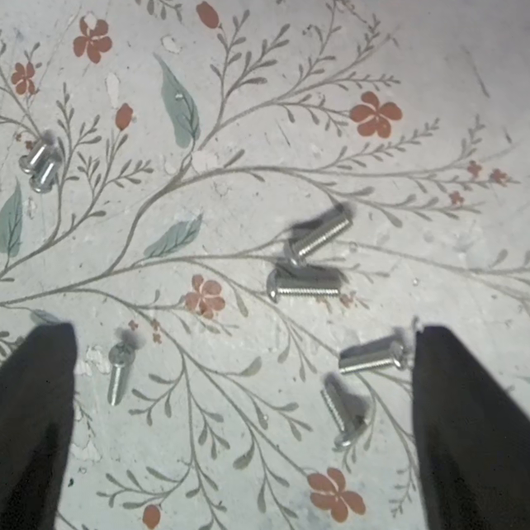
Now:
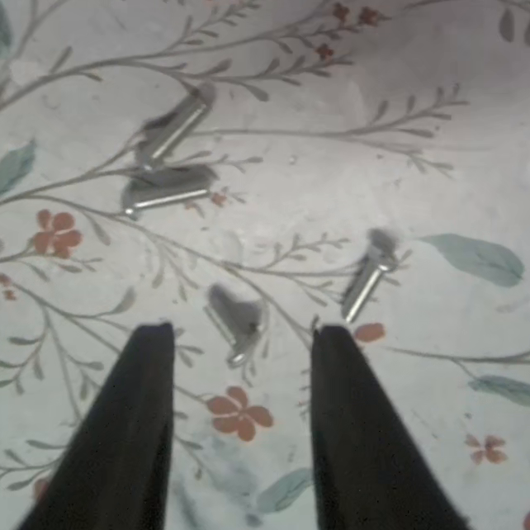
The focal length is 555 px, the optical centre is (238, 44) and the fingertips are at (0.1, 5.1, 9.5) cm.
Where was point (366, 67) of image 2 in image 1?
[491, 218]
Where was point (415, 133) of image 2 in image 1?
[529, 283]
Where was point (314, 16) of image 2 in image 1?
[451, 167]
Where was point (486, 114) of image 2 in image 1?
out of view
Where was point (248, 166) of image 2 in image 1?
[375, 278]
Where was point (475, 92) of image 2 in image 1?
out of view
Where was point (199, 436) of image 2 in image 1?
[296, 505]
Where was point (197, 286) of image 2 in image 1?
[316, 371]
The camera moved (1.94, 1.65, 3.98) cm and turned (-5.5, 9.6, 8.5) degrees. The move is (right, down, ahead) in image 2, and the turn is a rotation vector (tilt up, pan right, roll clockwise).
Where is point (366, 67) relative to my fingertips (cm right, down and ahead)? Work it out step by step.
Same point in image 1: (491, 218)
Lens distortion: small, but non-square pixels can throw off triangulation
Estimated depth: about 13.8 cm
Right of the camera = (x - centre x) * depth / focal length = (366 - 238) * 13.8 / 555 = 3.2 cm
Down from the camera = (y - centre y) * depth / focal length = (67 - 44) * 13.8 / 555 = 0.6 cm
Offset = (right, down, depth) - fingertips = (3.2, 0.6, 13.8) - (0.1, 5.1, 9.5) = (3.1, -4.5, 4.3) cm
Between the fingers? no
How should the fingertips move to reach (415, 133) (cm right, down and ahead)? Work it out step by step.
Same point in image 1: (529, 283)
Lens distortion: small, but non-square pixels can throw off triangulation
Estimated depth: about 13.9 cm
Right of the camera = (x - centre x) * depth / focal length = (415 - 238) * 13.9 / 555 = 4.4 cm
Down from the camera = (y - centre y) * depth / focal length = (133 - 44) * 13.9 / 555 = 2.2 cm
Offset = (right, down, depth) - fingertips = (4.4, 2.2, 13.9) - (0.1, 5.1, 9.5) = (4.3, -2.9, 4.4) cm
Between the fingers? no
